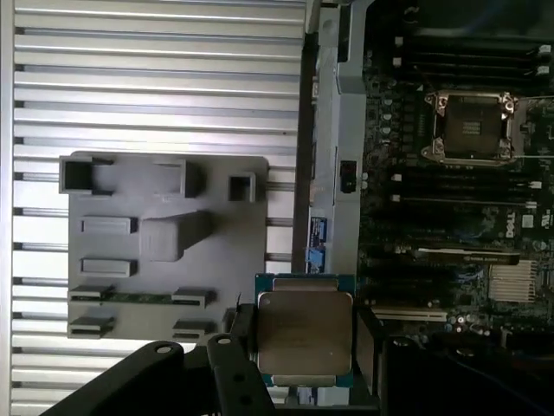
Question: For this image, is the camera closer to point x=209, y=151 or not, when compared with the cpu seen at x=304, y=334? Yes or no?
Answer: No.

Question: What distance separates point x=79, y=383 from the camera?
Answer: About 39.3 centimetres.

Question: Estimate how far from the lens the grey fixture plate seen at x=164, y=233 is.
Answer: About 23.8 centimetres.

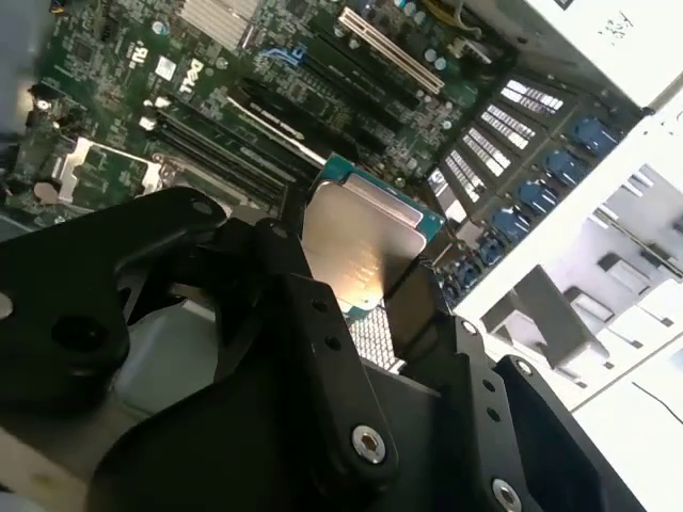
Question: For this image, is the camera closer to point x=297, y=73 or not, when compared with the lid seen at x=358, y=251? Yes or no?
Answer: No.

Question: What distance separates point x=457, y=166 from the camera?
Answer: About 30.7 centimetres.

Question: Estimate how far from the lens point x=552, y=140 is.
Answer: About 22.6 centimetres.

